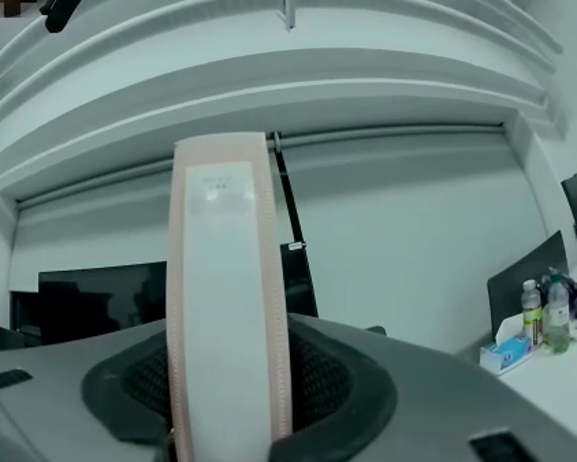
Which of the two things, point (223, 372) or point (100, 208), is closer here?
point (223, 372)

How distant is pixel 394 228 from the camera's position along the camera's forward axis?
2.778ft

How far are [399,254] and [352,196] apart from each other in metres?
0.30

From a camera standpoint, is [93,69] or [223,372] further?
[93,69]

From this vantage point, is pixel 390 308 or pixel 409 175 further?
pixel 409 175

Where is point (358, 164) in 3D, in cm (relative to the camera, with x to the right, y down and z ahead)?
(32.8, -29.4, 91.8)

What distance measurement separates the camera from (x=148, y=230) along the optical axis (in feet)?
2.48

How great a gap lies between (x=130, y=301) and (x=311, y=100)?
2.890 feet

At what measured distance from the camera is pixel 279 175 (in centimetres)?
87.6

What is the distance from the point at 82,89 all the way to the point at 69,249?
80.4 cm

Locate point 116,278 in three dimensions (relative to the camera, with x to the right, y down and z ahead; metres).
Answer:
(-0.316, 0.099, 0.303)

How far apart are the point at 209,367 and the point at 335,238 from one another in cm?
77.2

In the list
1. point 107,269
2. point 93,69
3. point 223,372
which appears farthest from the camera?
point 93,69

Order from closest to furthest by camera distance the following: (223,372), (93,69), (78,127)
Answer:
(223,372)
(93,69)
(78,127)

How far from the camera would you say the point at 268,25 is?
581 millimetres

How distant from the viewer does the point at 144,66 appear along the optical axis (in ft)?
1.82

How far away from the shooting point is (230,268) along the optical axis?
0.285ft

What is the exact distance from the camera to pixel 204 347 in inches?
3.02

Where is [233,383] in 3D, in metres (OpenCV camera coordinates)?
(-0.020, 0.065, 0.076)

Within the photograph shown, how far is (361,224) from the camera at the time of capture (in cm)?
83.9

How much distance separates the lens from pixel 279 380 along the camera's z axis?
0.08 meters

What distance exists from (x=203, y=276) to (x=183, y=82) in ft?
3.18

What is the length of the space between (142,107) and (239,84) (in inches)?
18.45
